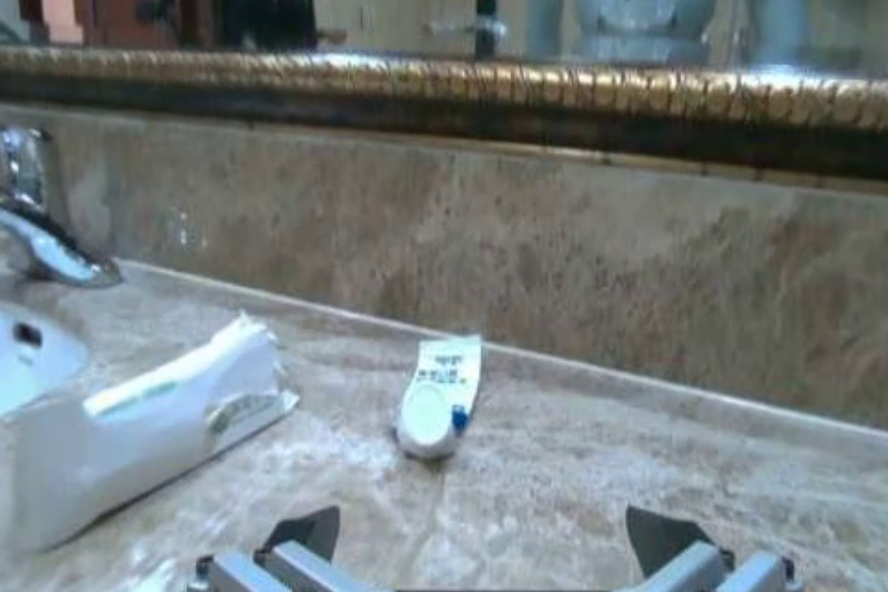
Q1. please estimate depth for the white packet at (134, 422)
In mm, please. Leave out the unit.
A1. 297

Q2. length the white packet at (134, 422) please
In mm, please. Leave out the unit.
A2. 153

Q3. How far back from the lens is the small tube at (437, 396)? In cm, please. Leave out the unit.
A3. 35.0

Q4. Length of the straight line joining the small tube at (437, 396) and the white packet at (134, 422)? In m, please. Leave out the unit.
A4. 0.158

